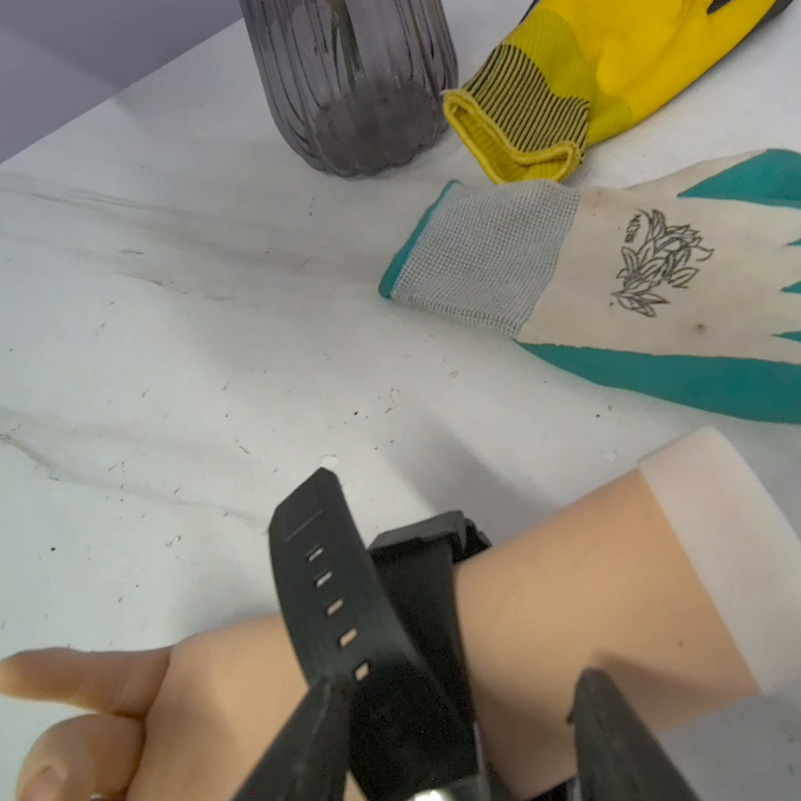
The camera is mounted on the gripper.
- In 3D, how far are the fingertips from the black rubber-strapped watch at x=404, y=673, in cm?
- 1.1 cm
